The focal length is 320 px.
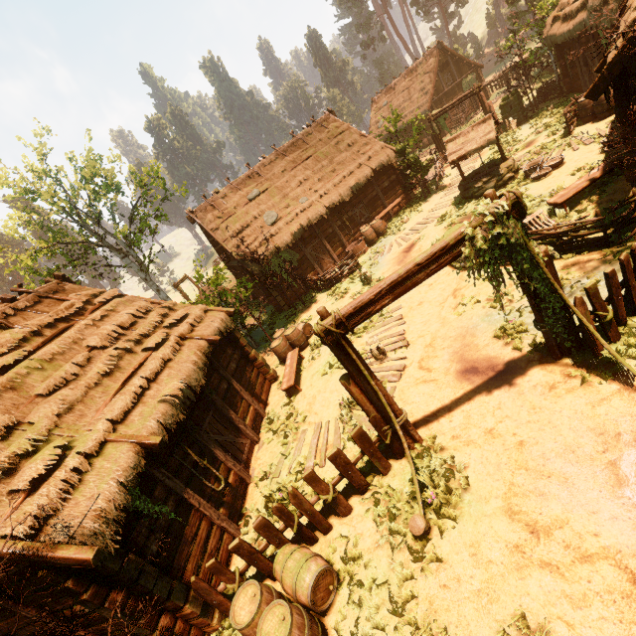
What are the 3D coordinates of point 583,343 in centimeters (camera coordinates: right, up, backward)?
(533, -51, -638)

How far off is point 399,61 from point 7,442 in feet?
287

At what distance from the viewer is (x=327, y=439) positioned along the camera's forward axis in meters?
8.66

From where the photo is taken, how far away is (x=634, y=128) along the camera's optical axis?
7219 mm

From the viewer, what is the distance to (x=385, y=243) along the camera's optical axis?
728 inches

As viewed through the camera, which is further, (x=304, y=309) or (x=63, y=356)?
(x=304, y=309)

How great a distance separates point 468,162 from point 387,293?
68.6 ft

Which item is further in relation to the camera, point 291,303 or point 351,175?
point 351,175

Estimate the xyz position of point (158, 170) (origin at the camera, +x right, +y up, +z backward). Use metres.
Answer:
(-10.65, 9.85, -21.23)

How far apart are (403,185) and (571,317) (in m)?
16.4

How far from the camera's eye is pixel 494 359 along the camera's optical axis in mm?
7480

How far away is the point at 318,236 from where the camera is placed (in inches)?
782

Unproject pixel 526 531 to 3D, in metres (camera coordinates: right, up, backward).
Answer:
(3.08, -3.15, -4.70)

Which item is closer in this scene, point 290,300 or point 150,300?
point 150,300

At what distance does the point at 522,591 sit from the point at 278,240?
1727cm

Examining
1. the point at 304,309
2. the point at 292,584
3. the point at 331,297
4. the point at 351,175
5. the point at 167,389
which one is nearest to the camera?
the point at 292,584

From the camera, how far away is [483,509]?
5.23m

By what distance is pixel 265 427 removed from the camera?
10.7m

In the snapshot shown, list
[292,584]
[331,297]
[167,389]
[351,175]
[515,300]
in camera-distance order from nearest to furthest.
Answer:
[292,584]
[167,389]
[515,300]
[331,297]
[351,175]

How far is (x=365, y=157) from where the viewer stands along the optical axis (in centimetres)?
2044

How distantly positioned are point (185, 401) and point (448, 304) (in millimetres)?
8433

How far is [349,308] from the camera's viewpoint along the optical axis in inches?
209

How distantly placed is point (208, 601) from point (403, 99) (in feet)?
150
